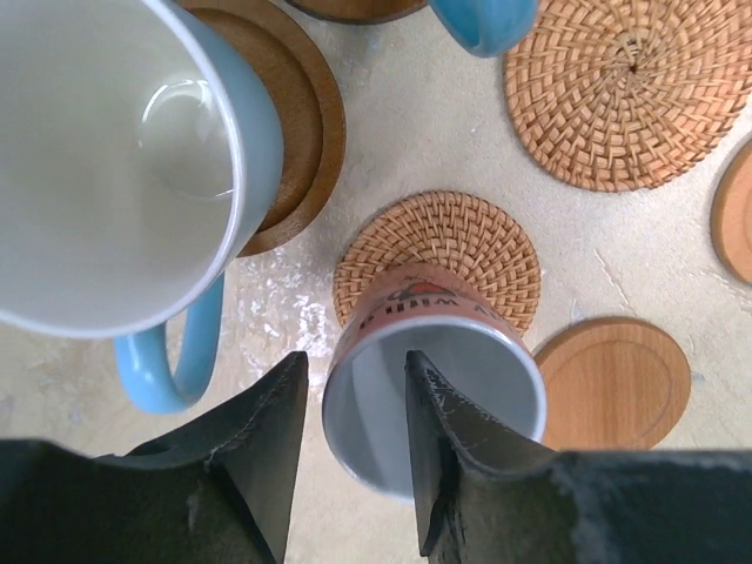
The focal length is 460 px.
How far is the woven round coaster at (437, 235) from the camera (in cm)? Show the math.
Actual span ≈ 9.4 cm
Edge pixels: (343, 254), (540, 266)
Apparent span = √((540 − 343)² + (266 − 254)²) = 197 px
Depth = focal length × actual span ÷ apparent span = 460 × 9.4 ÷ 197 = 21.9 cm
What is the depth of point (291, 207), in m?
0.203
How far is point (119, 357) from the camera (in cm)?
12.1
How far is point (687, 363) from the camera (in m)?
0.236
